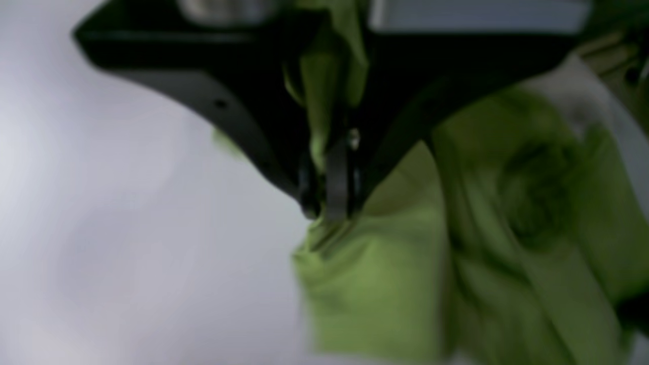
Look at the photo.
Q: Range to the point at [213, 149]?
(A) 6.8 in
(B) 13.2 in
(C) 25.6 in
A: A
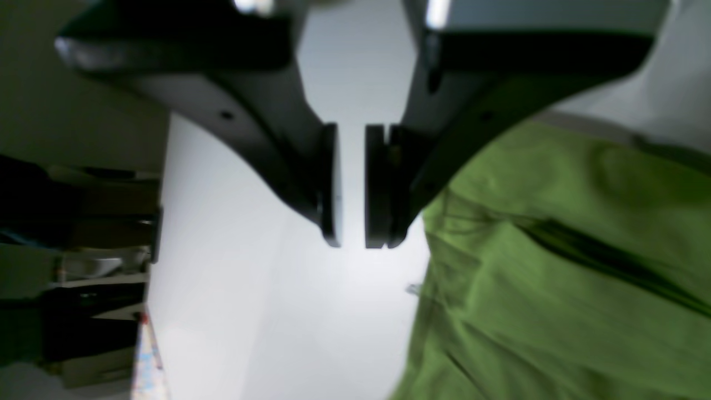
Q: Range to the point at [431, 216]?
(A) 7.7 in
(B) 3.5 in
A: A
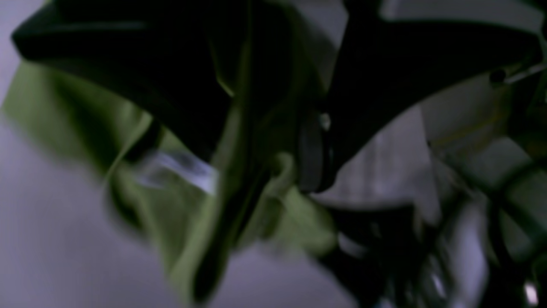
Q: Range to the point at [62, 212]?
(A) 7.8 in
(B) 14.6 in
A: A
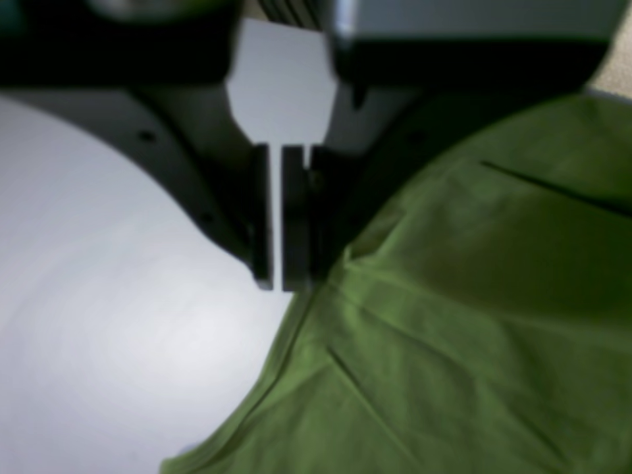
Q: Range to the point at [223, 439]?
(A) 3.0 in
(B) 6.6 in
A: B
